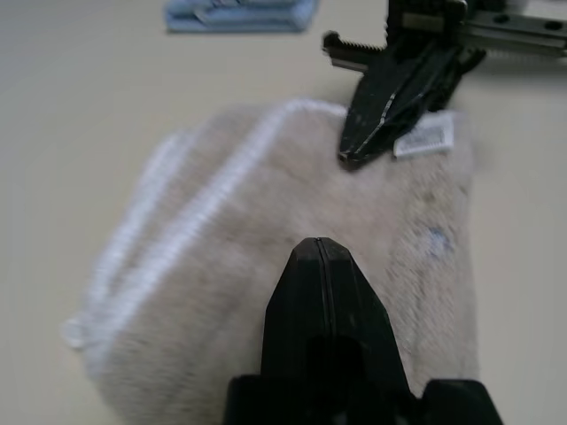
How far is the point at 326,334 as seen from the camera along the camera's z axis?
0.246 ft

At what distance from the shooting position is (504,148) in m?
0.21

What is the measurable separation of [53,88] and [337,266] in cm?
34.3

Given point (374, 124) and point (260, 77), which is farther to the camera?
point (260, 77)

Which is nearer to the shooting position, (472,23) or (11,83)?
(472,23)

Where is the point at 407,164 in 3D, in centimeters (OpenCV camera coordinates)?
(6.5, -2.8, 18.2)

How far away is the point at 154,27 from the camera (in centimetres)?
38.9

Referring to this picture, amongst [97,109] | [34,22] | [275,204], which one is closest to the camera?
[275,204]

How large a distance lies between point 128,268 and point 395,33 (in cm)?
18.2

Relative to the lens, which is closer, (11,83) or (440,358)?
(440,358)

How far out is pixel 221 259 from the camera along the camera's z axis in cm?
16.1

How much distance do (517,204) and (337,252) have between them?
12.8cm

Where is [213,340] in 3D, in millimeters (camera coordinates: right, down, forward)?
(-28, 50, 141)

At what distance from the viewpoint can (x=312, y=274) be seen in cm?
9.4

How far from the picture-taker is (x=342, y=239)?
0.16 meters

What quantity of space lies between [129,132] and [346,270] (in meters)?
0.22

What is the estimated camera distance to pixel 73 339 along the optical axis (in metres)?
0.15

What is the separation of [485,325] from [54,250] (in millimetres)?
213

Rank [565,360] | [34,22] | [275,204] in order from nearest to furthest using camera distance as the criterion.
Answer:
[565,360] → [275,204] → [34,22]

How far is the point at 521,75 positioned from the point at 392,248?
0.20 meters

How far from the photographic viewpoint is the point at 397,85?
0.17m

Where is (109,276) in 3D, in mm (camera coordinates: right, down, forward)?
(-86, 29, 172)

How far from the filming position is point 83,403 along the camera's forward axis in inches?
5.28
